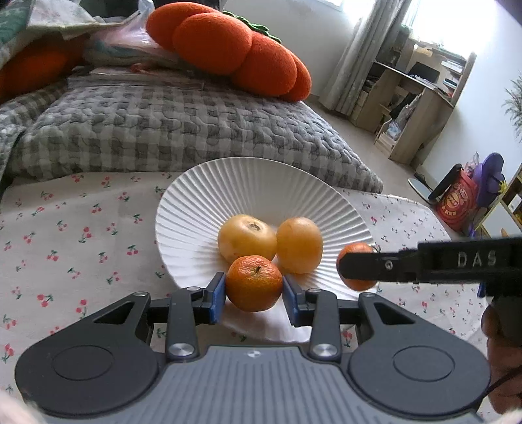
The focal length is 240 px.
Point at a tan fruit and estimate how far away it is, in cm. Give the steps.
Location: (243, 236)
Edge pixels: (217, 239), (275, 236)
Apparent span = √((275 - 217)² + (239 - 236)²) = 58 px
Actual span ≈ 4.8 cm
Depth = focal length · actual span / apparent span = 240 · 4.8 / 58 = 19.9 cm
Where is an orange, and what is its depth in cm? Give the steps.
Location: (254, 281)
Edge pixels: (253, 255), (253, 311)
Apparent span = 311 - 255 = 56 px
Actual span ≈ 3.4 cm
Depth = focal length · actual span / apparent span = 240 · 3.4 / 56 = 14.6 cm
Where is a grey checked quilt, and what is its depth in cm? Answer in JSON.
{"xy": [97, 128], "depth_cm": 23.1}
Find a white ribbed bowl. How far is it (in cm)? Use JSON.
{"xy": [216, 190], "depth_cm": 24.7}
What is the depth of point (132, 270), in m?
0.192
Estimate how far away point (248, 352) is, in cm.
6.0
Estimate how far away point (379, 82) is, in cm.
176.8
